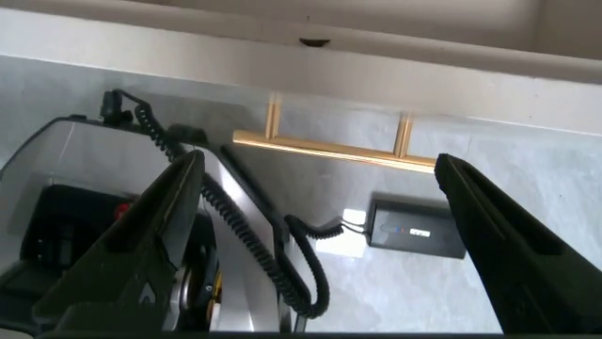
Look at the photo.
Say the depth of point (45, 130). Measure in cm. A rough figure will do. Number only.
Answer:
49
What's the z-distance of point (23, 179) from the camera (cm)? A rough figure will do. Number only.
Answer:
49
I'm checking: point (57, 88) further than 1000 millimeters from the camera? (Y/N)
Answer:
N
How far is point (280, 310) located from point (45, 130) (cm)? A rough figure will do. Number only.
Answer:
48
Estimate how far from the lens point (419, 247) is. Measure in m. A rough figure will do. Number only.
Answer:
0.72
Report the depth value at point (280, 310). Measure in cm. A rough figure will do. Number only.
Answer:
51
